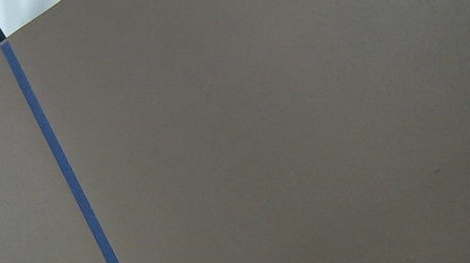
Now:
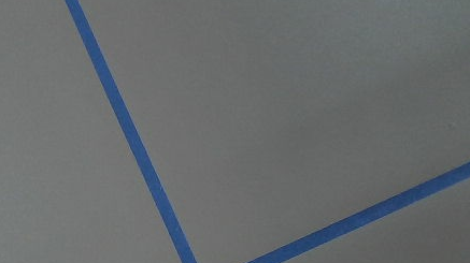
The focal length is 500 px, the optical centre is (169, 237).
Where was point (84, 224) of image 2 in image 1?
out of view
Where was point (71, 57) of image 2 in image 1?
[65, 211]
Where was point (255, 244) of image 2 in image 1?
out of view
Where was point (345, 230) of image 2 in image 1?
out of view
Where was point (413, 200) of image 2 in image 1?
out of view
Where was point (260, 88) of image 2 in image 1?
[232, 231]
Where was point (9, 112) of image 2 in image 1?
out of view
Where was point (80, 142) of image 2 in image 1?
out of view
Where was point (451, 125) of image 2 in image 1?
[409, 257]
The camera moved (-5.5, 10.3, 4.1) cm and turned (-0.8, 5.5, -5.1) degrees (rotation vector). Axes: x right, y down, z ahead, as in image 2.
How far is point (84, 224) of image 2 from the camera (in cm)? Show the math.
In image 1: out of view, so can't triangulate
Estimated depth ~ 37.5 cm
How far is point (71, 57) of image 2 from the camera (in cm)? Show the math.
In image 1: (65, 211)
Lens distortion: small
Corrected for the turn = (65, 211) rotated by (0.8, -5.5, 5.1) degrees = (17, 192)
Parallax in y = 192 - 57 = 135 px
Pixels from centre = 192 - 237 = -45 px
Depth = (focal length * move down - pixels from centre * move ahead) / parallax = (500 * 10.3 - (-45) * 4.1) / 135 = (5150 - (-184.5)) / 135 = 5334.5 / 135 = 39.5 cm
